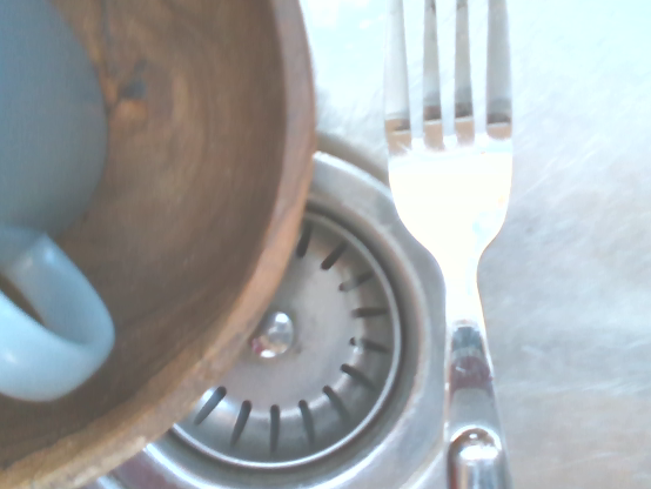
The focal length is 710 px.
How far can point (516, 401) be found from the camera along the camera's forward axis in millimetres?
211

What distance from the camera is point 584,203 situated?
8.15 inches

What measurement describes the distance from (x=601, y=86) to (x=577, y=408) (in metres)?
0.09

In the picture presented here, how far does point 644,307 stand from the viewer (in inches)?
8.15

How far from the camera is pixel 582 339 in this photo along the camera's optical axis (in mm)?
208

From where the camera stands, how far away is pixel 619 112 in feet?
0.68

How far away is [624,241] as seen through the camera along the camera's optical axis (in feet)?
0.68

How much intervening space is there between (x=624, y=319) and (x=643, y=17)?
0.285 ft

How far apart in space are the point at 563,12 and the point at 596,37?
0.039ft

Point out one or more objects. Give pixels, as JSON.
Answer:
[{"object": "fork", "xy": [451, 199]}, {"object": "round drain strainer", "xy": [300, 364]}, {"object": "brown bowl", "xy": [195, 210]}]

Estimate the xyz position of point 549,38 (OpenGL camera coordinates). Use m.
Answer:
(0.065, 0.059, -0.207)

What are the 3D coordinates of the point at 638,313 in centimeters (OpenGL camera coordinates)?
(9.1, -2.0, -20.7)

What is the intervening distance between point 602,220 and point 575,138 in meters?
0.03

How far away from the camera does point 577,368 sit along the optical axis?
0.683 ft

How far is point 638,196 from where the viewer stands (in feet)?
0.68
